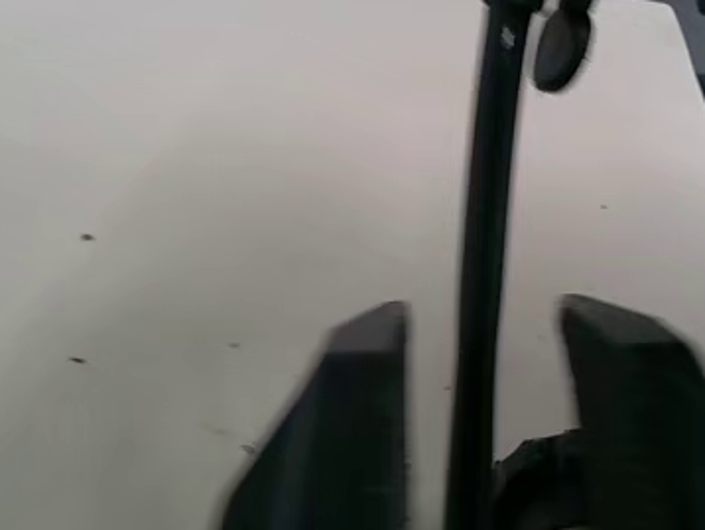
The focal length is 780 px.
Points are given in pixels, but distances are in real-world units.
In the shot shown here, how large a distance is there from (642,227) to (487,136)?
0.706 ft

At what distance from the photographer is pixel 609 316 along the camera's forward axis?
0.090 m

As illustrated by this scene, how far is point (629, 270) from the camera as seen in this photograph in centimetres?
25.9

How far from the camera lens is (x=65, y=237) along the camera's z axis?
0.835 feet

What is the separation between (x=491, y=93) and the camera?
0.088 metres

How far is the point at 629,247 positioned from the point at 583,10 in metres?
0.189

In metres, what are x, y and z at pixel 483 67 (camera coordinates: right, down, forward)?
(0.015, -0.023, 0.089)

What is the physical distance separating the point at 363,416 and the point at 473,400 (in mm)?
37

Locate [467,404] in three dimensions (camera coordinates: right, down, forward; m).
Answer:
(0.016, 0.019, 0.107)

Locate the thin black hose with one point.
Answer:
[475,347]

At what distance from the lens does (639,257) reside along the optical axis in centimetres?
26.6

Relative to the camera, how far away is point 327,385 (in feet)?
0.254

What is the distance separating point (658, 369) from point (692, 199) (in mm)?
254

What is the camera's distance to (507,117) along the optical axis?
0.288 feet

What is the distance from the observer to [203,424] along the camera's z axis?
19.1 centimetres
